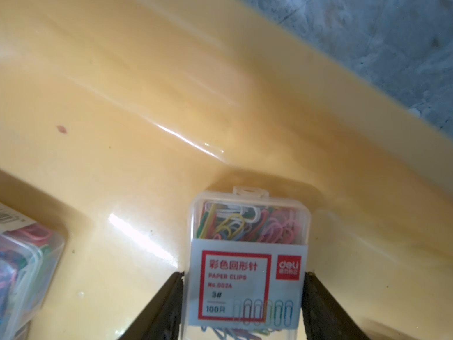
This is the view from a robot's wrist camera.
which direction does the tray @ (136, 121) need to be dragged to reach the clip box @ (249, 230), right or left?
right

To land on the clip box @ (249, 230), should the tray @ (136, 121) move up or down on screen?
down

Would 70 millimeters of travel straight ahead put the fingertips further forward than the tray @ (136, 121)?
yes

